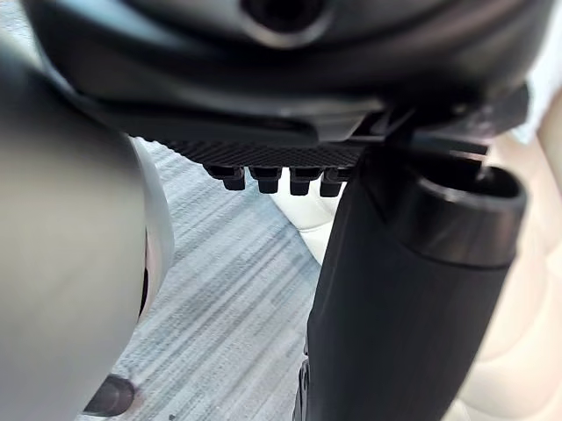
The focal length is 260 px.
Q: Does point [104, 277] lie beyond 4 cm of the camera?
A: Yes
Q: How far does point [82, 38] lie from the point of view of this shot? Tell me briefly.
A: Its depth is about 4 cm.
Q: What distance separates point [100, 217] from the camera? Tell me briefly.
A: The depth is 9 cm.
